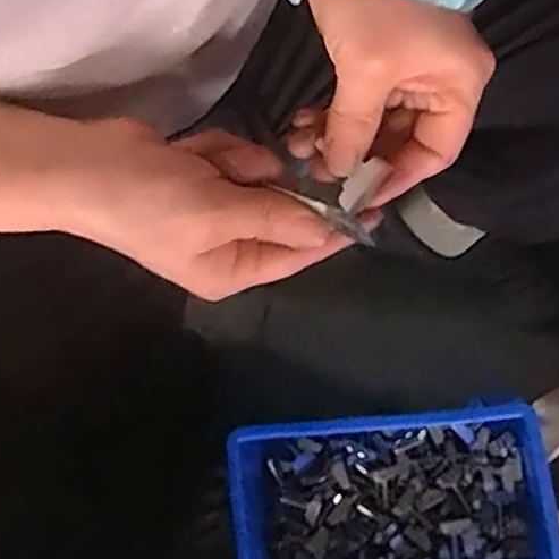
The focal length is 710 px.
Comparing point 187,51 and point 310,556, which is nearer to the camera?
point 187,51

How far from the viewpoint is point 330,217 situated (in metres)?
0.303

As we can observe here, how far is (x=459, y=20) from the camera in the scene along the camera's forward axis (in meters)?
0.266

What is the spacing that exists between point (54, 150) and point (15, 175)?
0.057ft

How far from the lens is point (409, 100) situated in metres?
0.291

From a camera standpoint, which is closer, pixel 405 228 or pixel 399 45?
pixel 399 45

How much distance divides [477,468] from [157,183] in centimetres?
44.0

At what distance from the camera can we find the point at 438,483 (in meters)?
0.610

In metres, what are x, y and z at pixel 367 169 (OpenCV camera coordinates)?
(0.037, -0.046, 0.291)

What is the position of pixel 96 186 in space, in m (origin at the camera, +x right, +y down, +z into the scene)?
(-0.069, -0.037, 0.282)

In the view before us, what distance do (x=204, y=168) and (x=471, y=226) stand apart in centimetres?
30.5

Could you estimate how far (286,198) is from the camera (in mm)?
302

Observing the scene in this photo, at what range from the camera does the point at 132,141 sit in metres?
0.293

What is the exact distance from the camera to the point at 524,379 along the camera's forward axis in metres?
0.608

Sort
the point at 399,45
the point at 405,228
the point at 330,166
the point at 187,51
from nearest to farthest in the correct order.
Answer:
the point at 399,45
the point at 330,166
the point at 187,51
the point at 405,228

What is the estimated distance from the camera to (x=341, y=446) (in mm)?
629

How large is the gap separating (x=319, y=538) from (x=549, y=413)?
0.716 ft

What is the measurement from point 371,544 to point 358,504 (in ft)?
0.110

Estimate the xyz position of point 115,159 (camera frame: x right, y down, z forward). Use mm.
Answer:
(-64, -48, 285)

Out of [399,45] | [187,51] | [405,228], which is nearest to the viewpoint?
[399,45]

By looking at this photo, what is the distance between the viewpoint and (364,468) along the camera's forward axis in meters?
0.621

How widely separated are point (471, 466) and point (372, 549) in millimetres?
105

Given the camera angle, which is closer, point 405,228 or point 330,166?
point 330,166
